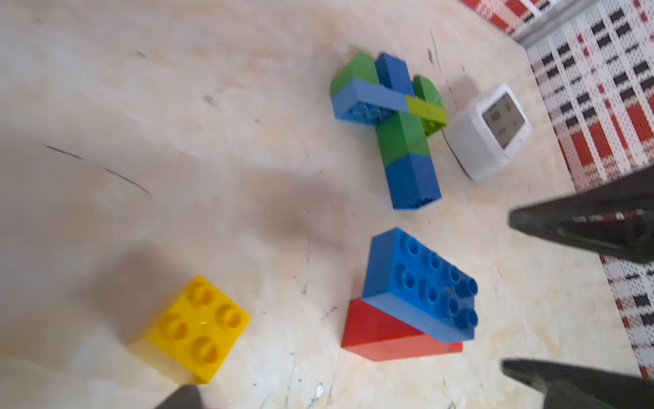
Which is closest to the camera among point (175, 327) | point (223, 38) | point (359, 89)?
point (175, 327)

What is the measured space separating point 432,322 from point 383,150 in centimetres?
18.9

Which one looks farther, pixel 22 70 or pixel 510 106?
pixel 510 106

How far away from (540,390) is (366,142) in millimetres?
238

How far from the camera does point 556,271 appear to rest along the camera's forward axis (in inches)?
19.27

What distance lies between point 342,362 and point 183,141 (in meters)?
0.166

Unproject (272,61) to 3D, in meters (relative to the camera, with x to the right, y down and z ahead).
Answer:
(-0.042, -0.107, 0.303)

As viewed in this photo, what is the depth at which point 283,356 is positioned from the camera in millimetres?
231

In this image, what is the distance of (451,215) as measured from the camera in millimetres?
379

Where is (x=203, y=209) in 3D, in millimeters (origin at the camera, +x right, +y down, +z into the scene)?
(-71, 2, 232)

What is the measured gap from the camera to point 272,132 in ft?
0.918

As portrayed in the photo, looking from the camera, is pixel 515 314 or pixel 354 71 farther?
pixel 515 314

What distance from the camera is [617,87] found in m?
0.635

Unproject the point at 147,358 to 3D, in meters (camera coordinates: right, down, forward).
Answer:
(-0.082, 0.067, 0.187)

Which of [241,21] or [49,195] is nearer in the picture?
[49,195]

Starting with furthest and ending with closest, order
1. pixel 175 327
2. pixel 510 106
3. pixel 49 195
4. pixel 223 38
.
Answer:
1. pixel 510 106
2. pixel 223 38
3. pixel 49 195
4. pixel 175 327

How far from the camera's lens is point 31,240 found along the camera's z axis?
7.23 inches

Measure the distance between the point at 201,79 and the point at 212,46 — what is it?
30 millimetres

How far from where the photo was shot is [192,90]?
254 millimetres

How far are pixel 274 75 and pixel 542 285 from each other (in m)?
0.398

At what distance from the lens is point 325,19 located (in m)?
0.361

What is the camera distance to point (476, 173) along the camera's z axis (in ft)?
1.358

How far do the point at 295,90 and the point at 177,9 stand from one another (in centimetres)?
9.5
